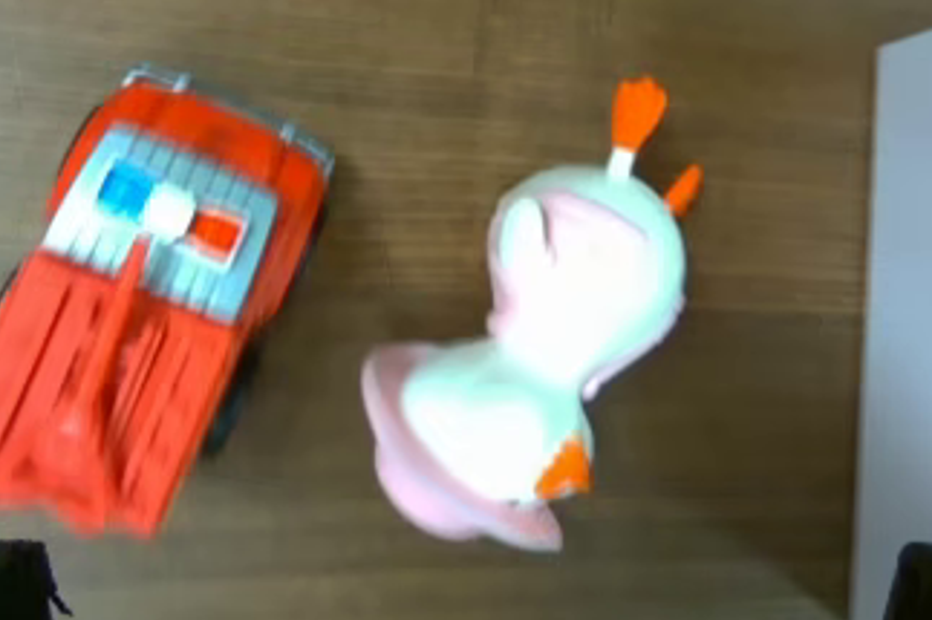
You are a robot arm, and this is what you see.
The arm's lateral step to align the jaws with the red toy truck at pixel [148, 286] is 65 mm to the left.
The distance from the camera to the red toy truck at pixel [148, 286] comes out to 187 mm.
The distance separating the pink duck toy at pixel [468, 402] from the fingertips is 131 mm.
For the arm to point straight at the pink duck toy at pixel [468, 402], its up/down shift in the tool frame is 58 mm down.
